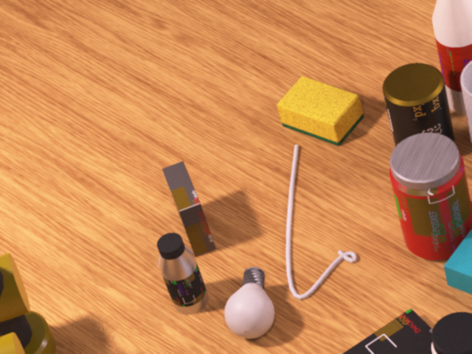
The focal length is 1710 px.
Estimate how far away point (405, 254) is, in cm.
199.7
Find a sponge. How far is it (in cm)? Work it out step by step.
Pixel: (320, 110)
Opposite edges: (283, 97), (357, 123)
Size in the image = √((357 - 283)² + (123 - 97)²) = 78 px
Physical size ≈ 9.9 cm
Depth = focal length · physical size / size in the image = 1710 · 9.9 / 78 = 217.0 cm
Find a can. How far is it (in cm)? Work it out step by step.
Pixel: (417, 102)
Opposite edges: (387, 111), (447, 100)
Size in the image = √((447 - 387)² + (111 - 100)²) = 61 px
Physical size ≈ 7.3 cm
Depth = focal length · physical size / size in the image = 1710 · 7.3 / 61 = 204.6 cm
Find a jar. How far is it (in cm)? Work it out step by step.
Pixel: (431, 195)
Opposite edges: (420, 133), (443, 259)
Size in the image = √((443 - 420)² + (259 - 133)²) = 128 px
Physical size ≈ 15.1 cm
Depth = focal length · physical size / size in the image = 1710 · 15.1 / 128 = 201.7 cm
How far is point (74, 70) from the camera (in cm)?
236.0
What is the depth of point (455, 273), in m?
1.923
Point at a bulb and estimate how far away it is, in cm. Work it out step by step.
Pixel: (250, 307)
Opposite edges: (241, 283), (255, 337)
Size in the image = √((255 - 241)² + (337 - 283)²) = 56 px
Physical size ≈ 6.7 cm
Depth = focal length · physical size / size in the image = 1710 · 6.7 / 56 = 204.6 cm
